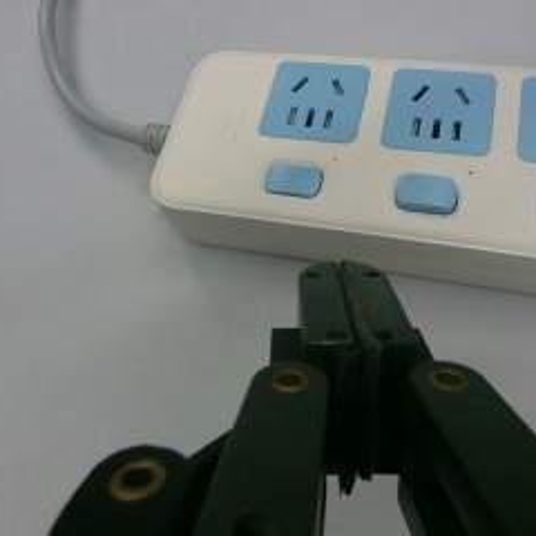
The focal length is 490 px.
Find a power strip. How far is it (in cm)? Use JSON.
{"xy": [499, 177], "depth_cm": 14.7}
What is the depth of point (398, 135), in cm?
15.8
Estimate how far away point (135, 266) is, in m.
0.19
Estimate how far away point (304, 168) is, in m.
0.16
